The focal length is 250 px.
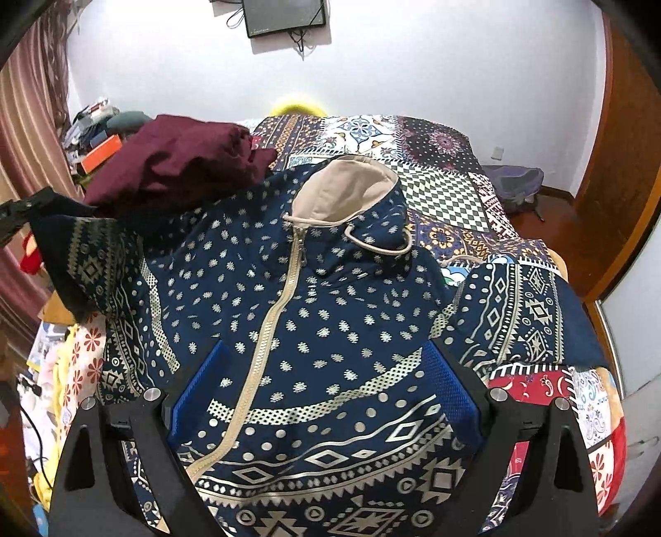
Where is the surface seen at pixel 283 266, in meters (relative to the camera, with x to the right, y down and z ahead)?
(-0.050, -0.008, 0.319)

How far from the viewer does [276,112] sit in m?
1.201

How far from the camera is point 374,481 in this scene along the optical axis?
4.79 inches

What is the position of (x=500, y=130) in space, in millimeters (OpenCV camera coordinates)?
(1092, -876, 1097)

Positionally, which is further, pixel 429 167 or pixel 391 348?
pixel 429 167

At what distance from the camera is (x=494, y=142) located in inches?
46.18

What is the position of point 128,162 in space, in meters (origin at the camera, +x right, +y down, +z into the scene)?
(-0.268, -0.152, 0.251)

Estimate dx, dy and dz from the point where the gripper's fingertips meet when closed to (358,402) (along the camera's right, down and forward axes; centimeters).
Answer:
(2.7, 6.9, 5.7)

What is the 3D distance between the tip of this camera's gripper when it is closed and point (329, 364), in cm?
11.3

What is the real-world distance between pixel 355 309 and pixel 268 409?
13.7 centimetres

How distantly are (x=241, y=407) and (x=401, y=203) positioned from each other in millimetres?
351

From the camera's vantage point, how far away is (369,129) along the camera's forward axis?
0.576 m

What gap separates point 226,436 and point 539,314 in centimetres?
33.1

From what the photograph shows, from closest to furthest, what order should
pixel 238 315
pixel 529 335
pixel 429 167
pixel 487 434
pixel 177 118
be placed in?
pixel 487 434
pixel 529 335
pixel 238 315
pixel 177 118
pixel 429 167

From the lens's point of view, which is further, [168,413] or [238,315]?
[238,315]

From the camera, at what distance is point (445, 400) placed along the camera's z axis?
8.2 centimetres

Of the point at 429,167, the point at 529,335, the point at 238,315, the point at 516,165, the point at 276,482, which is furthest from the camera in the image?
the point at 516,165

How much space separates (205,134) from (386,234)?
0.262m

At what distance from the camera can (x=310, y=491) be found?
4.76 inches

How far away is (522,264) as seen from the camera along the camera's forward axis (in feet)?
0.834

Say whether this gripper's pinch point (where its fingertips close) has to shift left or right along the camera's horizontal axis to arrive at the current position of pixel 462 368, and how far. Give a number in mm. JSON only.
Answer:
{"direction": "right", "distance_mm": 52}

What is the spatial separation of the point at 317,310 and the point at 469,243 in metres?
0.293

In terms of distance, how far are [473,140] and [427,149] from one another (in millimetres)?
1032

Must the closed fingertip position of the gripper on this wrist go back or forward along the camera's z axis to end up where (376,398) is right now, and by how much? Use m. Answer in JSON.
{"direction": "forward", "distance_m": 0.061}

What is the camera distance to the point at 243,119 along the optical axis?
49.01 inches

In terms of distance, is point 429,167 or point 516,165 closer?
point 429,167

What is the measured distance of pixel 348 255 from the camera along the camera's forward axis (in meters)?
0.305
